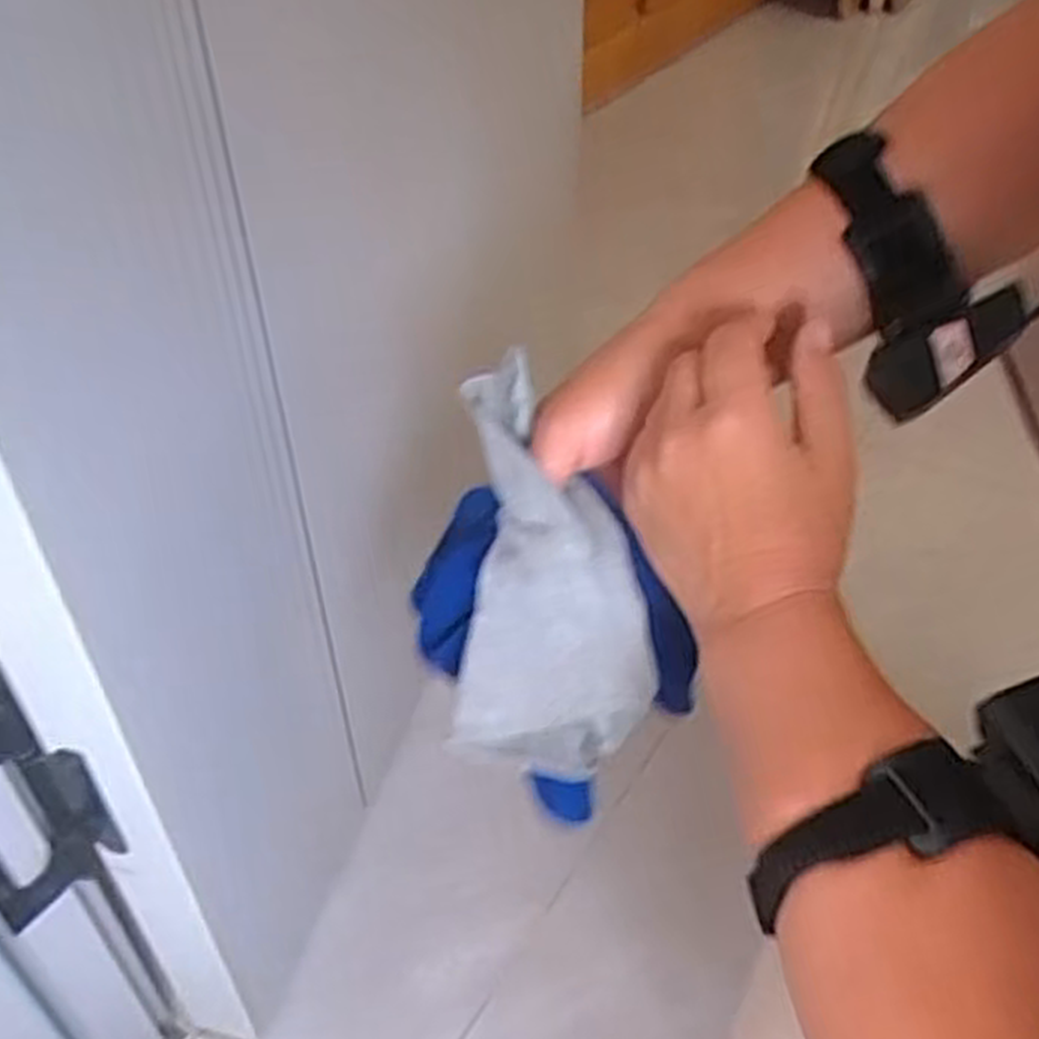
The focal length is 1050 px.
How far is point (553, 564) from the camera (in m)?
0.444
